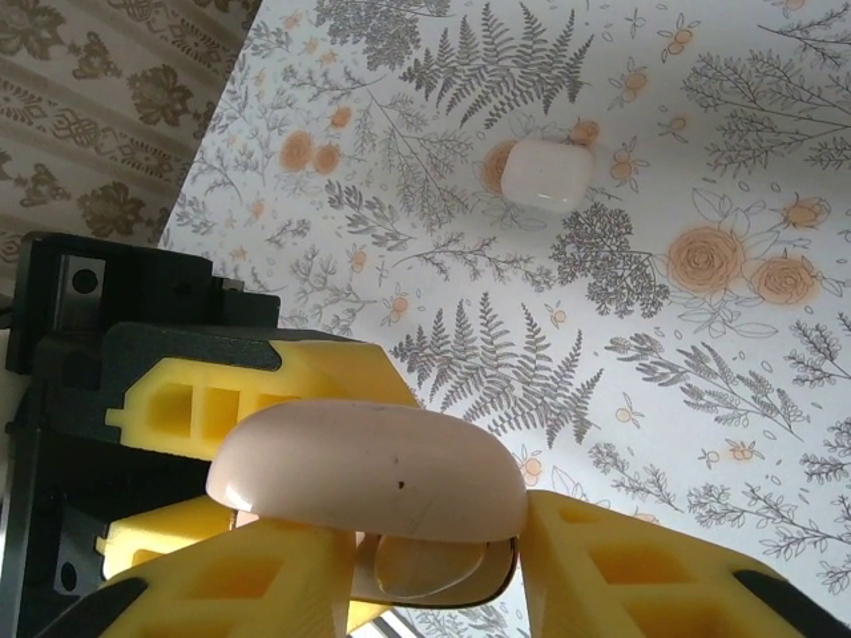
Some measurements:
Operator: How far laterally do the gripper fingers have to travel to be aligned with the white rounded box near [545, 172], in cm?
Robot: Right: 7.7 centimeters
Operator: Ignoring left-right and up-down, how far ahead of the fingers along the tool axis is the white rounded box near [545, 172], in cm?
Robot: About 27.9 centimeters
